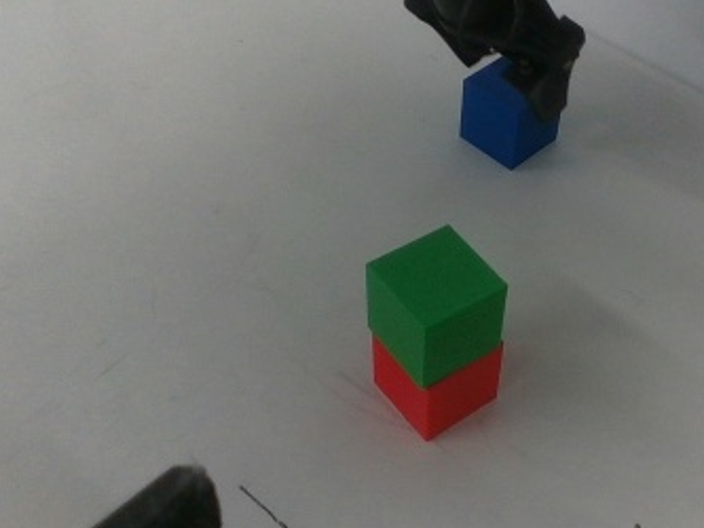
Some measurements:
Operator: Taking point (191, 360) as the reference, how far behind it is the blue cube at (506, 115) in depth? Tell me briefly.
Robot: Around 8.7 cm deeper.
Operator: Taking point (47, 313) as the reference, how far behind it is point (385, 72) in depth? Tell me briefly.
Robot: Around 16.5 cm deeper.
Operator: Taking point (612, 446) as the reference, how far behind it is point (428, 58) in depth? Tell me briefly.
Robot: Around 24.5 cm deeper.
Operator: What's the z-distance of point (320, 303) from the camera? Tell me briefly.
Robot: Approximately 58.0 cm.
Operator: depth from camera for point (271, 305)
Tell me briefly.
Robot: About 57.9 cm.
